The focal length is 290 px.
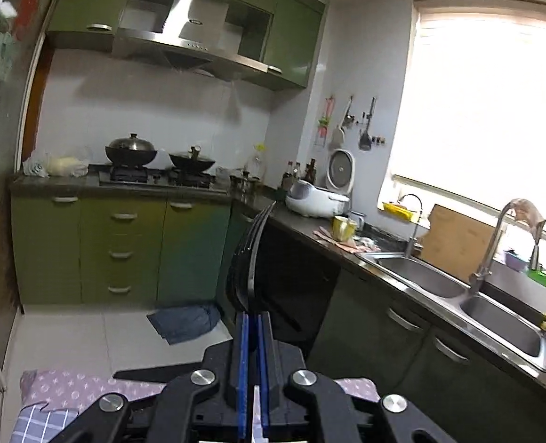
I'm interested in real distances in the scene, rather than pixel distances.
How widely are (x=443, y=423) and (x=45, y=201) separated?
186.8 centimetres

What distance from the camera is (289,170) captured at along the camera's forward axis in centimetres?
200.2

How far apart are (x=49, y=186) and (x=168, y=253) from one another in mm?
791

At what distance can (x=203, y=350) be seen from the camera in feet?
4.843

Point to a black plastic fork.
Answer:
(250, 262)

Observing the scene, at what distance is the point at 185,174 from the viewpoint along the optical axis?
175.4cm

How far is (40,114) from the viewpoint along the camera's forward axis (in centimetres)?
134.3

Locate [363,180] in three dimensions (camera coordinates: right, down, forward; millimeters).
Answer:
(531, -245, 1643)

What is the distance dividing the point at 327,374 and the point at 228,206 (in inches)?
43.00

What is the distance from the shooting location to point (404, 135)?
4.752 ft

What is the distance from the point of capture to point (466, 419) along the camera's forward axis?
1.731 ft

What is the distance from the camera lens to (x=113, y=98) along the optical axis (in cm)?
160.3

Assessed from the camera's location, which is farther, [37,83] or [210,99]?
[210,99]

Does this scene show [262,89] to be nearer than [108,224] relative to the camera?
No

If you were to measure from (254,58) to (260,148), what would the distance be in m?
0.725

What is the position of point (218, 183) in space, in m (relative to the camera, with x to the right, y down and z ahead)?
(-0.368, -0.262, 1.947)

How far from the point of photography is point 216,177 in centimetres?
212.8
